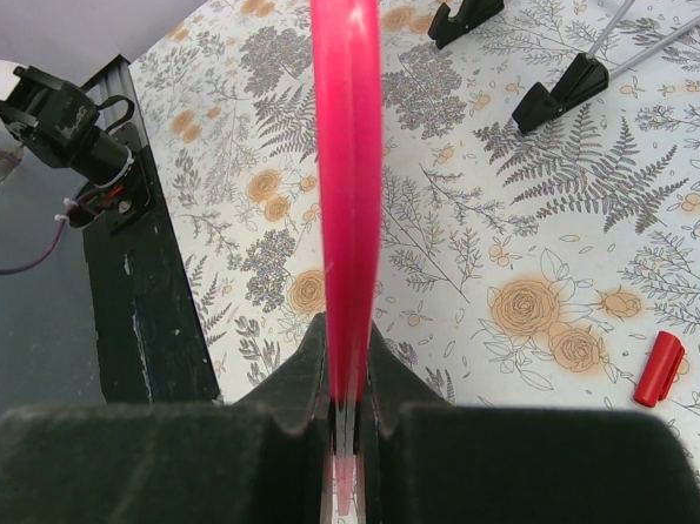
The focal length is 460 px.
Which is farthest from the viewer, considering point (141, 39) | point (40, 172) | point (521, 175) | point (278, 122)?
point (141, 39)

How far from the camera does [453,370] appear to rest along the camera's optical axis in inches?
12.02

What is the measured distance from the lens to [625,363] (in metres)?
0.263

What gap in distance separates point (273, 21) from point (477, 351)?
1.754ft

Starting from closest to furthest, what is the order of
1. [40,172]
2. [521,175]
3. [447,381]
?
[447,381] → [521,175] → [40,172]

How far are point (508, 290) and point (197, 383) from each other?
0.881ft

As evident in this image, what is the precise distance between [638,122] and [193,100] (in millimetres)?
523

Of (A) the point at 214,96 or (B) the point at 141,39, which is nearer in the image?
(A) the point at 214,96

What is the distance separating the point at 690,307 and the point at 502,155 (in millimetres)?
168

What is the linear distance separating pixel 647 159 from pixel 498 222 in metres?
0.107

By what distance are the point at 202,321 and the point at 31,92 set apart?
32.2 centimetres

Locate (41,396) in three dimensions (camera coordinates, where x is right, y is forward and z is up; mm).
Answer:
(-325, 482, -142)

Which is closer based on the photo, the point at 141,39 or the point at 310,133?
the point at 310,133

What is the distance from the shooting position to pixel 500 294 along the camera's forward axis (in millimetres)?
315

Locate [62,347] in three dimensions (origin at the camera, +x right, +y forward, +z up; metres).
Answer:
(-0.315, 0.504, -0.094)

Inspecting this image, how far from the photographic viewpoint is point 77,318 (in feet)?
1.691

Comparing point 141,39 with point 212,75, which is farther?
point 141,39

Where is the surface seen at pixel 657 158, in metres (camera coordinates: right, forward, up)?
(0.208, 0.309, 0.071)

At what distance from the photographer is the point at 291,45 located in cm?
57.5

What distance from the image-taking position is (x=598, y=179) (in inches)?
12.63

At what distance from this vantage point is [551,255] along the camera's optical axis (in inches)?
12.25

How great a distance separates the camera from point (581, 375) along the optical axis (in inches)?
10.64

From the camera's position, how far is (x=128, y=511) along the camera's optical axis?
3.0 cm
